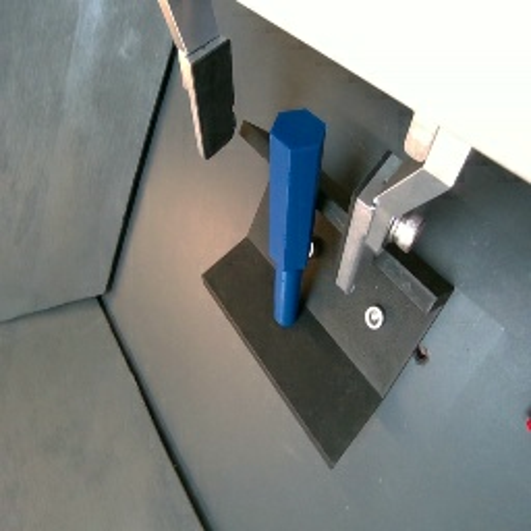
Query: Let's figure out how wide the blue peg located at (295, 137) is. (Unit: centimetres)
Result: Edge to edge, the blue peg located at (295, 137) spans 2.0 centimetres.
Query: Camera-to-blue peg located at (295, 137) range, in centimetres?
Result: The blue peg located at (295, 137) lies at roughly 12.3 centimetres from the camera.
